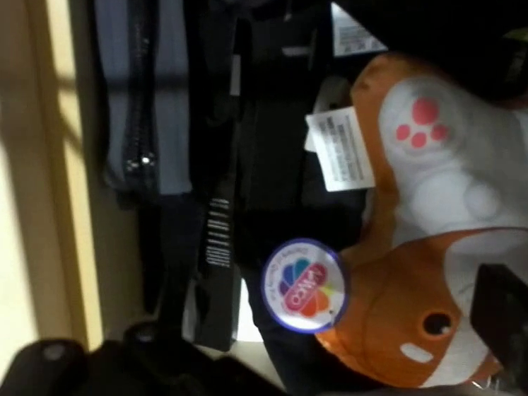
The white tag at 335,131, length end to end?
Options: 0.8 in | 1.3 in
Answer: 1.3 in
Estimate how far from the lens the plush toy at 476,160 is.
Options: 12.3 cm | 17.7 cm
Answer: 17.7 cm
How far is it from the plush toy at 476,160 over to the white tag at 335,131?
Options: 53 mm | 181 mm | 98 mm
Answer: 53 mm
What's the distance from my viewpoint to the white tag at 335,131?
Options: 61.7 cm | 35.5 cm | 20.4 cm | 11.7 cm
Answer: 20.4 cm
